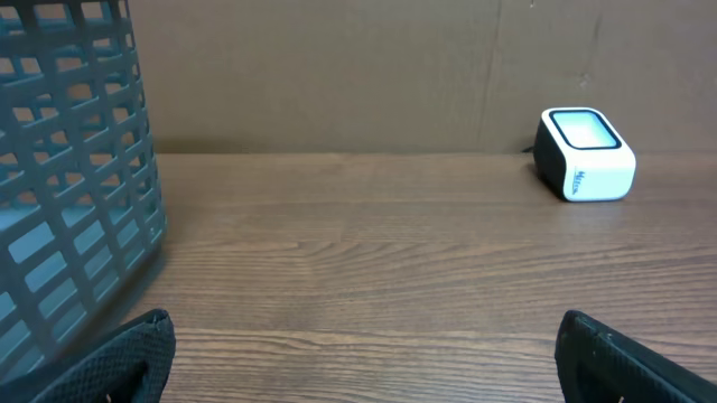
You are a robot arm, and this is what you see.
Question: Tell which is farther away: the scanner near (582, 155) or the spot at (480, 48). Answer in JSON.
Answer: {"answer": "spot at (480, 48)"}

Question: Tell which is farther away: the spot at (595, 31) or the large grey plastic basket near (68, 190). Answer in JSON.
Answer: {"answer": "spot at (595, 31)"}

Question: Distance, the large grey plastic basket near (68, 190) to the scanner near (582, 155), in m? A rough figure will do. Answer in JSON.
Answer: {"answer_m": 0.51}

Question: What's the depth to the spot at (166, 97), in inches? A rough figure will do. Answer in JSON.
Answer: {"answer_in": 24}

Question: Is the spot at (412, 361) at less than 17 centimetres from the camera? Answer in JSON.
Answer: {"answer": false}

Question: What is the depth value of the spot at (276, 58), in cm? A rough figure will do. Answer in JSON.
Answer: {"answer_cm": 56}

